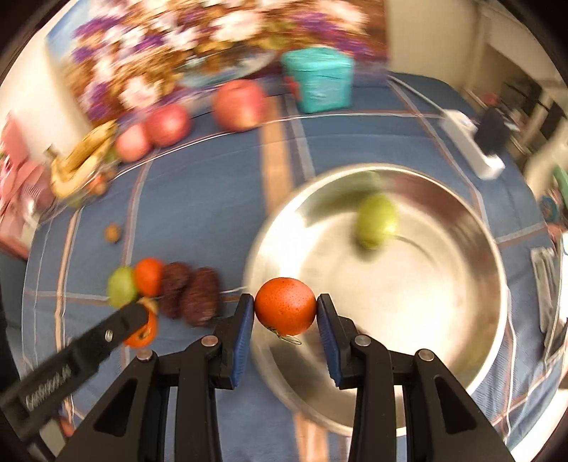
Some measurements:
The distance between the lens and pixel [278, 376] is 13.2 cm.
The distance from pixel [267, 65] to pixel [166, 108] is 17.2 cm.
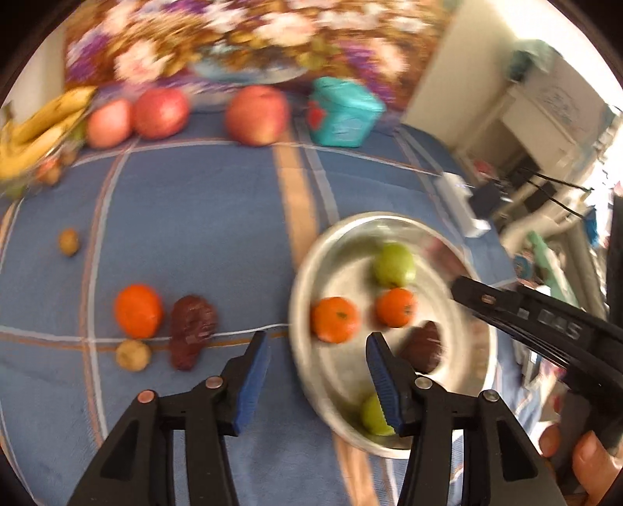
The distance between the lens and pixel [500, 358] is 24.7 cm.
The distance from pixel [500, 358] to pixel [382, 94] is 44.2 cm.
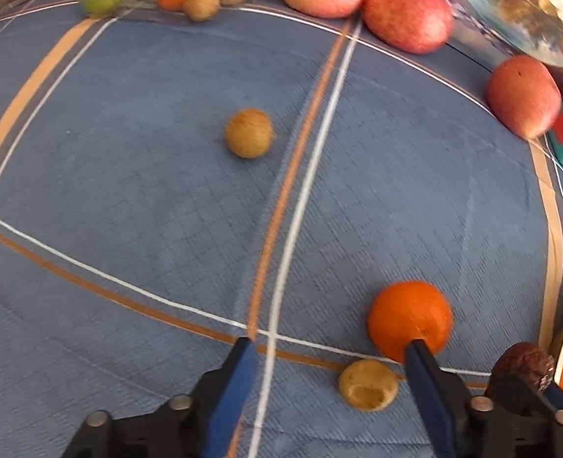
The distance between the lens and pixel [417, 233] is 15.5 cm.
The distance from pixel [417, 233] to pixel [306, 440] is 12.3 cm.
